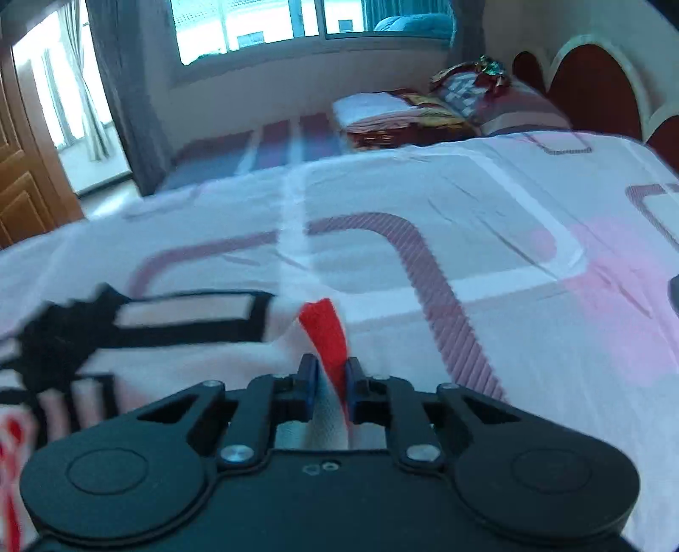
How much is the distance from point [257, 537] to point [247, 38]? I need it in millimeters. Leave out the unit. 2161
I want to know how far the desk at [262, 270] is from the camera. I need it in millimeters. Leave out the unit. desk not visible
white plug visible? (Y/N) N
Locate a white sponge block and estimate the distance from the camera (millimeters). not in the image
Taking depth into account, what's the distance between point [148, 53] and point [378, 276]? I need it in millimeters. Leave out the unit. 1903
